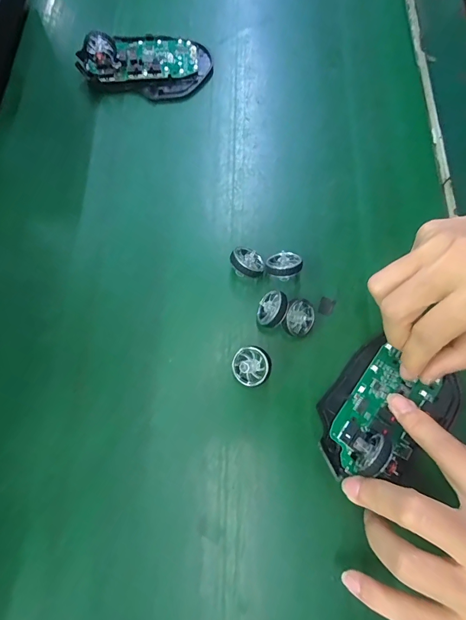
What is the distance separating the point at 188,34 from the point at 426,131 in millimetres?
250

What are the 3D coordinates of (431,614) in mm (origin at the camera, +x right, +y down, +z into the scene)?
(94, 144, 162)

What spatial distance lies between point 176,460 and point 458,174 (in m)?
0.450

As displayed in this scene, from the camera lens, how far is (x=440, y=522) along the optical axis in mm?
158

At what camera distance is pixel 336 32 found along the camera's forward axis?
357 millimetres

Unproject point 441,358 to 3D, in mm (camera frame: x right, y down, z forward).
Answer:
(129, 30, 212)

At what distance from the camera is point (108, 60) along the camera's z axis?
307 mm

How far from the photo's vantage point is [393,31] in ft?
1.144

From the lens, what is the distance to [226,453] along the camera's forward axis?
1.612ft

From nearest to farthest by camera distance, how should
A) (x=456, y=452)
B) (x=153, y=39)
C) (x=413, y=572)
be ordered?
1. (x=413, y=572)
2. (x=456, y=452)
3. (x=153, y=39)

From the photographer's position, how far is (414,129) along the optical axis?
31.3cm

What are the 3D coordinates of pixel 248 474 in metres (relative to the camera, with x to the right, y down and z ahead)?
(0.021, 0.228, 0.476)

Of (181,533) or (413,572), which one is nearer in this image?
(413,572)

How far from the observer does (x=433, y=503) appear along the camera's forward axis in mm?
166

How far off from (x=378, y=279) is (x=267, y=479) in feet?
1.201

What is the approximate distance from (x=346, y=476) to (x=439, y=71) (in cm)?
36.2

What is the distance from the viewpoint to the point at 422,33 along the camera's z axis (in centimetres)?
33.9

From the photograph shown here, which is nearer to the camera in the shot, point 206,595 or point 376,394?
point 376,394

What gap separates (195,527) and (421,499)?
330 mm

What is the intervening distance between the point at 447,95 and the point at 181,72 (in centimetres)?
24.2

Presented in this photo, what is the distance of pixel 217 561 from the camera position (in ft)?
1.286

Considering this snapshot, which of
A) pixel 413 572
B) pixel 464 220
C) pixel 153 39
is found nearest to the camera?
pixel 413 572

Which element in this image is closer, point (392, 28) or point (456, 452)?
point (456, 452)
